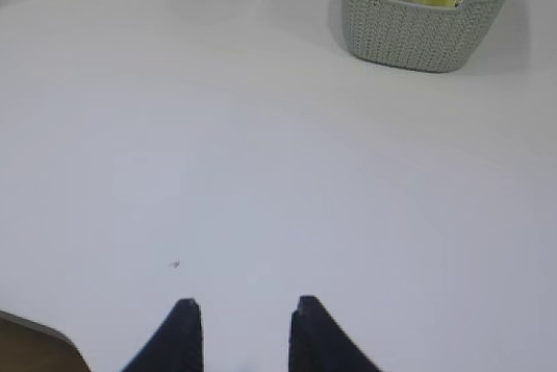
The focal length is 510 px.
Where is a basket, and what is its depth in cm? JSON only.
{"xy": [409, 34], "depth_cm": 47.6}
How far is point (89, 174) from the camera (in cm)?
43.0
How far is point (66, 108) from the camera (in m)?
0.479
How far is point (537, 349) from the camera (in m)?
0.336
